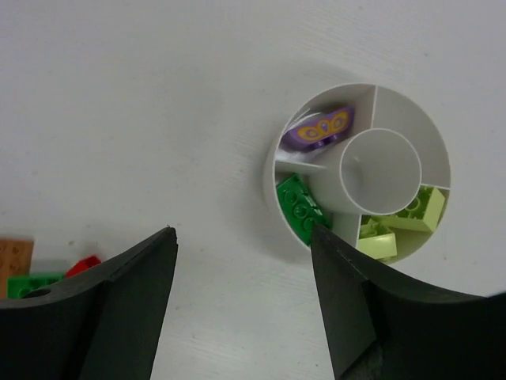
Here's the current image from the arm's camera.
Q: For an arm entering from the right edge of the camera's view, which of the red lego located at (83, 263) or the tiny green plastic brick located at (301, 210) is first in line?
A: the tiny green plastic brick
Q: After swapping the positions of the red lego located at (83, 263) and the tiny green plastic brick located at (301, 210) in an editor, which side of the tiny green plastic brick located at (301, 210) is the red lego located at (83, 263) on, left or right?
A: right
